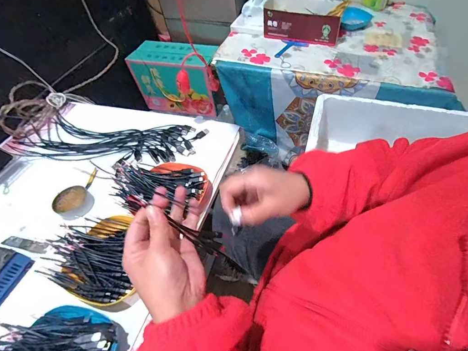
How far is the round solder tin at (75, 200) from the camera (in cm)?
51.5
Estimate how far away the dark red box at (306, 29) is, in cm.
88.6
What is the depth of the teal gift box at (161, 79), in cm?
108.1
